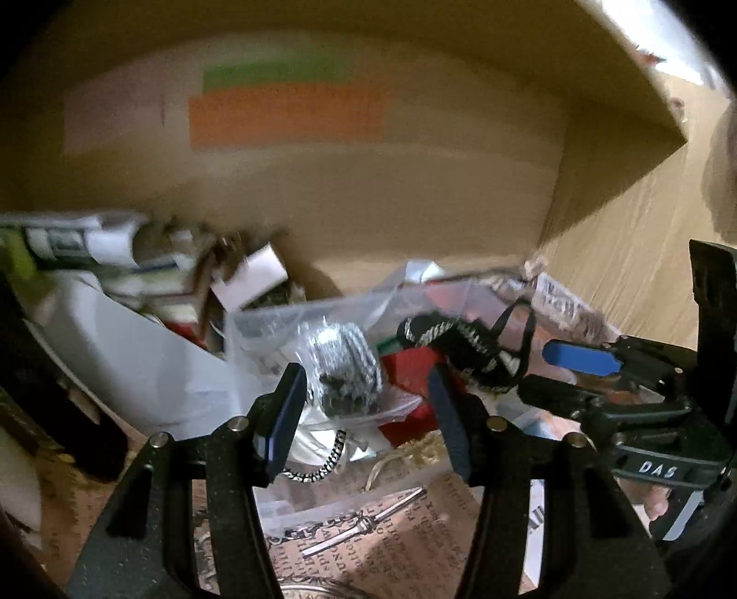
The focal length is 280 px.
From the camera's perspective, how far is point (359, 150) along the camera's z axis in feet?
0.91

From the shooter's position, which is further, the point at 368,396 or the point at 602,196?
the point at 602,196

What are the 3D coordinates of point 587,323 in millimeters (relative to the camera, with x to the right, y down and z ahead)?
(352, 40, 354)

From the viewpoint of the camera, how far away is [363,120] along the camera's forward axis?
10.13 inches

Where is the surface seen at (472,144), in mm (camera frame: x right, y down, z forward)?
(132, -196, 305)

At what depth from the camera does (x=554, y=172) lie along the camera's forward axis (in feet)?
1.18

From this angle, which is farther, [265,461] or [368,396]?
[368,396]

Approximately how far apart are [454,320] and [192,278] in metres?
0.21

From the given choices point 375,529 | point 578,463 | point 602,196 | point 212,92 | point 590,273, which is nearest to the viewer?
point 578,463

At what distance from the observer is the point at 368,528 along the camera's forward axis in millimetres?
153

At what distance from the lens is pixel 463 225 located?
37.8 centimetres

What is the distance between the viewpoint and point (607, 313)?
31.6cm

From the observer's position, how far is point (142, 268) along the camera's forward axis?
17.0 centimetres

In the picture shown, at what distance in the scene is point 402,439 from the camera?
0.17 meters

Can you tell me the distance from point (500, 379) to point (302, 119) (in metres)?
0.30

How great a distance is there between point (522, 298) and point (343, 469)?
1.252ft

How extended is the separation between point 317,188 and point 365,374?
0.700ft
